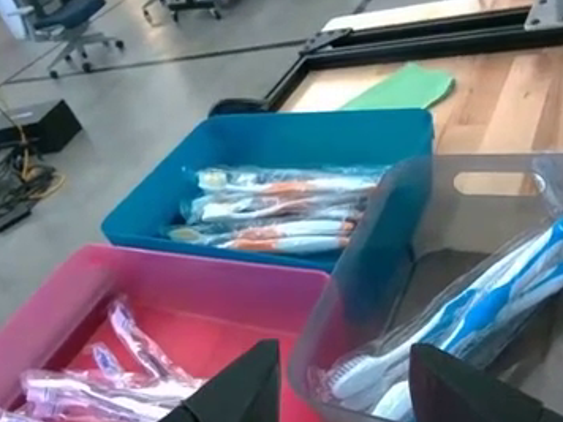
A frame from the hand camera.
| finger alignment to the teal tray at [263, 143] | left by 4.8 cm; up by 0.2 cm |
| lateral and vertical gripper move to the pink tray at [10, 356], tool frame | left by 23.3 cm; down by 13.8 cm |
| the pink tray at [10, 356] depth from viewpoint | 39.1 cm |
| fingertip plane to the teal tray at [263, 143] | 44.2 cm |
